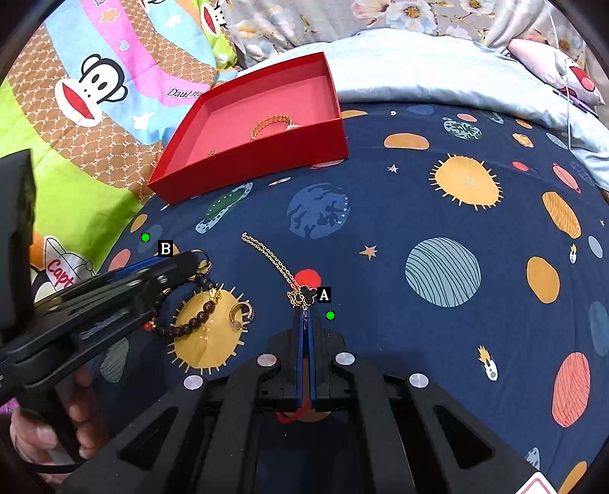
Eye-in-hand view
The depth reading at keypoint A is 5.2 inches.
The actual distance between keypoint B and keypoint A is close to 9.7 inches.
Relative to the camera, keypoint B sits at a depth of 9.6 inches.
